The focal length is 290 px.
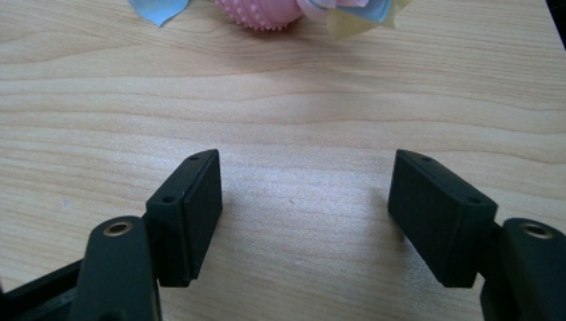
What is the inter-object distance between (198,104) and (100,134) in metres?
0.042

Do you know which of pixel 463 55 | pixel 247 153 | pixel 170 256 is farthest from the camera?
pixel 463 55

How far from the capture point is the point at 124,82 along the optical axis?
5.35 inches

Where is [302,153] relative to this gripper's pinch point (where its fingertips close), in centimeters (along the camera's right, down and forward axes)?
(-0.1, -0.9, 0.4)

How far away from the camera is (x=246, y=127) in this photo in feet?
0.403

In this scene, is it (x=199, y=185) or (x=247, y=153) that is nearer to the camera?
(x=199, y=185)

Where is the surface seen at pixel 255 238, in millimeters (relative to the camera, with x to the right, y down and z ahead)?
(-9, 27, 100)

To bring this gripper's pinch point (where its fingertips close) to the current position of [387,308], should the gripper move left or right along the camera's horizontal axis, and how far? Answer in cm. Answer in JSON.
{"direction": "right", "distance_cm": 2.4}

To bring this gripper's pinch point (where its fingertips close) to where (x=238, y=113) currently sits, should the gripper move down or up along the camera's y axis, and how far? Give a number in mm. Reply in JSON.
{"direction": "up", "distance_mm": 27}

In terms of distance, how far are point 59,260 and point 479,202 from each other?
4.93 inches

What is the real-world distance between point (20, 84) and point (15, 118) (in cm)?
2.0

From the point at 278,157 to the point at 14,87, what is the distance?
0.129m

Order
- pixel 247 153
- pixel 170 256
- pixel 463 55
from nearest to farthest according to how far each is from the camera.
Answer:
pixel 170 256
pixel 247 153
pixel 463 55

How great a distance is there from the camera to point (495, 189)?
0.359 ft

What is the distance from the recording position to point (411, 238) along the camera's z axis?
0.080 meters

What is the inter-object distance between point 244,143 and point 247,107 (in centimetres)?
1.9

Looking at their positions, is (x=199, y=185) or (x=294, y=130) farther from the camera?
(x=294, y=130)

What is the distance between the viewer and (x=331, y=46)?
0.147m

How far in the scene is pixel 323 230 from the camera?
4.00 inches

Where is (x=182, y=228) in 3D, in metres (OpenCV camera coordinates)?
(-0.022, 0.015, 0.064)

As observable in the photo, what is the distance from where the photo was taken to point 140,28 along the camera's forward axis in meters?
0.155

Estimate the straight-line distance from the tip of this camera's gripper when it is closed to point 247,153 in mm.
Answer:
25

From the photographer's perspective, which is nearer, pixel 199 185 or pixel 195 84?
pixel 199 185

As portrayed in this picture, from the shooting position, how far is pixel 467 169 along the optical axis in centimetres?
11.4

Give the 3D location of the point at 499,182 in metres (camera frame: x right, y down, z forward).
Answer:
(0.084, 0.009, 0.111)

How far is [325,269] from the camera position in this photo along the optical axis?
0.095 metres

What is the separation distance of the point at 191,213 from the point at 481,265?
0.217ft
